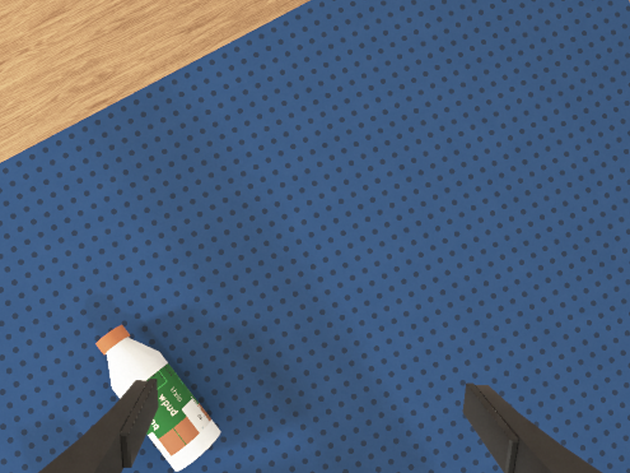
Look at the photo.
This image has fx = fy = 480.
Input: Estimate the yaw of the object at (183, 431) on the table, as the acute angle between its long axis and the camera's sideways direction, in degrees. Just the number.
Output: 51
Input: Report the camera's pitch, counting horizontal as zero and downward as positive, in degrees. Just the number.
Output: 79
